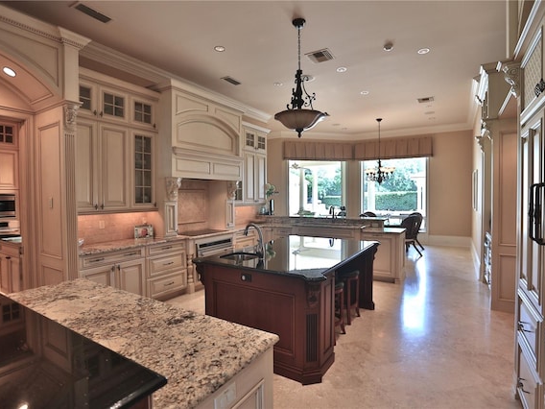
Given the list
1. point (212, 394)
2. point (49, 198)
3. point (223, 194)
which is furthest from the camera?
point (223, 194)

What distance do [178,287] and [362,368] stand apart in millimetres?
2822

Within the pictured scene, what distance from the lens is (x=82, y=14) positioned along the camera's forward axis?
10.2 feet

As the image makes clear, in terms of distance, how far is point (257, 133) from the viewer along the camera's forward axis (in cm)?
641

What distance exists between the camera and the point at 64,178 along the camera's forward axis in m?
3.17

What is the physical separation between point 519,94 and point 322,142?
7445mm

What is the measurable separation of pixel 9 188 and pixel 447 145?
9.51 meters

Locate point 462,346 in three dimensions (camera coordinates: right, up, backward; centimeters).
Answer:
(184, -137, -300)

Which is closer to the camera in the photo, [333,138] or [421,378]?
[421,378]

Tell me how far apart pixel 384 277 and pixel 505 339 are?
2050 mm

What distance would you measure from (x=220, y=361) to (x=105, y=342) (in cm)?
47

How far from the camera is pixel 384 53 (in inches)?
158

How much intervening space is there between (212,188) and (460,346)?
4.27m

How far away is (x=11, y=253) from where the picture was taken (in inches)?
150

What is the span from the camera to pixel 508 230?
12.7 ft

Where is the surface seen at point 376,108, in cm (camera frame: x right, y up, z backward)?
(225, 208, -670)

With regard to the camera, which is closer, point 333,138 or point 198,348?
point 198,348

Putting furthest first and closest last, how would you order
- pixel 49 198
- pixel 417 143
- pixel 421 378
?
pixel 417 143 → pixel 49 198 → pixel 421 378

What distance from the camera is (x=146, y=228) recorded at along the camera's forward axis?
14.7ft

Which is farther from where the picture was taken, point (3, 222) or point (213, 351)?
point (3, 222)

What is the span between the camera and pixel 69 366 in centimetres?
77

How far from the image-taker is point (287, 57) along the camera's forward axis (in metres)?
4.12

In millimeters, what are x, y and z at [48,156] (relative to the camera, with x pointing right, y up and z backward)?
(-2402, 509, -3338)
